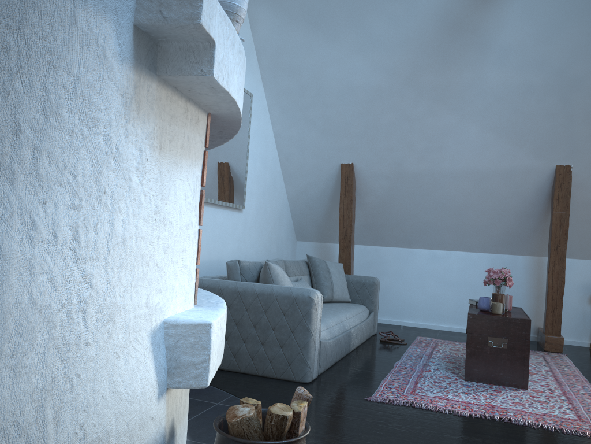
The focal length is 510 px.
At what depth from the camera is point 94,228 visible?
4.08 feet

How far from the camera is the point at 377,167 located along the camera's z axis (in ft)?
18.9

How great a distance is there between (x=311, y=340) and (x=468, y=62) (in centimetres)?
305

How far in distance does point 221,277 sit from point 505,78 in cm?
318

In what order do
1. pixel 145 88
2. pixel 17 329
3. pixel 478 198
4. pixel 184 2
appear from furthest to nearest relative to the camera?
pixel 478 198 > pixel 145 88 > pixel 184 2 > pixel 17 329

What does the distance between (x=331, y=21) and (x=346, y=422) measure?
373cm

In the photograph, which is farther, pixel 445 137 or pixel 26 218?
pixel 445 137

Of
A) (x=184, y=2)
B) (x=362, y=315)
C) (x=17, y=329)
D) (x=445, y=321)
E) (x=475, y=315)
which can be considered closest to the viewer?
(x=17, y=329)

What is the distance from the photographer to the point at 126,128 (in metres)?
1.36

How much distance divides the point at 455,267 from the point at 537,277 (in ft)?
2.94

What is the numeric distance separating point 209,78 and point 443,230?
195 inches

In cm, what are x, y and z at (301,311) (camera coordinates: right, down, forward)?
(4, 59, 339)

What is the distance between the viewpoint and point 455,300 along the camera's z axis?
610 cm

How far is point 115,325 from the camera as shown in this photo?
1300 mm

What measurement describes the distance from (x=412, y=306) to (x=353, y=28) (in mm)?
3315

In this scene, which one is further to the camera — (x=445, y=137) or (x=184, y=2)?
(x=445, y=137)

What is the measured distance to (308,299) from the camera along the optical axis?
339 cm

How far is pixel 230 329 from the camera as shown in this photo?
354cm

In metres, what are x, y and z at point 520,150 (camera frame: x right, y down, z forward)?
(2.25, -0.72, 5.13)

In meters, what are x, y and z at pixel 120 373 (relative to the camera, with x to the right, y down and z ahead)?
(-0.44, 0.38, 1.30)

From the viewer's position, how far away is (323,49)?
5.11 metres

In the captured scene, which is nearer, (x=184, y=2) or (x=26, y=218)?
(x=26, y=218)

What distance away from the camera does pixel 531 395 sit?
3452 millimetres
